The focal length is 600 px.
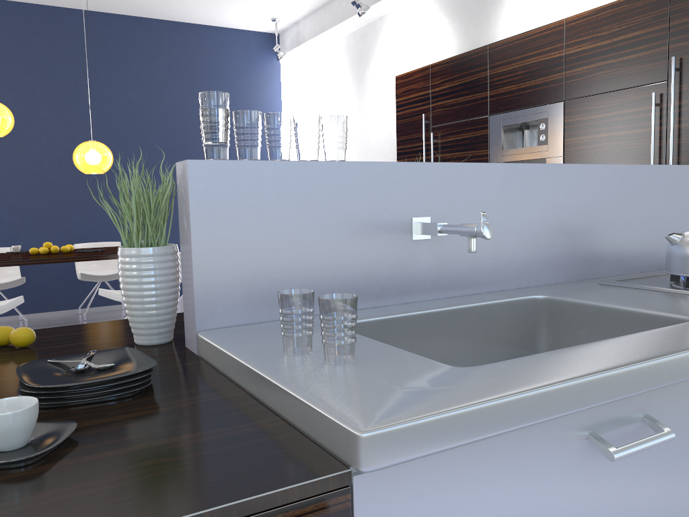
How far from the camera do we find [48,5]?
6762mm

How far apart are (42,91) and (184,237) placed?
6.48 metres

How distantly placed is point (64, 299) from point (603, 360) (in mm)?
7114

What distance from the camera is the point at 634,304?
5.11ft

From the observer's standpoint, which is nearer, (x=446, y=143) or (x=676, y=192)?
(x=676, y=192)

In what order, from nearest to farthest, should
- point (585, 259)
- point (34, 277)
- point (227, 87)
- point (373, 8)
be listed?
1. point (585, 259)
2. point (373, 8)
3. point (34, 277)
4. point (227, 87)

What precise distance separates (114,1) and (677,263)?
674cm

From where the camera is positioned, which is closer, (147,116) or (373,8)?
(373,8)

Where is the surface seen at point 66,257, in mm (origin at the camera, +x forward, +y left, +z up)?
(5143, 2392, 9)

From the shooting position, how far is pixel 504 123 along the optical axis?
500 centimetres

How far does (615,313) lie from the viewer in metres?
1.56

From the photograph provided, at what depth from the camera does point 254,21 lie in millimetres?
7595

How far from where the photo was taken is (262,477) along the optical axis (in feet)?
2.47

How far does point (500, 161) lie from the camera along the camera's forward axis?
5.07 m

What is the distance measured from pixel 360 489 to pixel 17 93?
7.28 m

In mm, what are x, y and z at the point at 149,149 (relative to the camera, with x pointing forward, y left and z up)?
(7427, 2424, 1361)

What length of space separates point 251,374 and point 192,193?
484 mm

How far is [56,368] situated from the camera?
1.14 meters

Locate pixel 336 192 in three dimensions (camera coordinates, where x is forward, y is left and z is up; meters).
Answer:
(1.53, 0.02, 0.17)

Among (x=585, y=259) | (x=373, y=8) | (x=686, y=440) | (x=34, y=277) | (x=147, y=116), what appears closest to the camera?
(x=686, y=440)

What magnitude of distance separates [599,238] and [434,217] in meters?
0.72

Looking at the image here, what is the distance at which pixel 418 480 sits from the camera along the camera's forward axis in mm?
826

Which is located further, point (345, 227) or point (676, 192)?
point (676, 192)
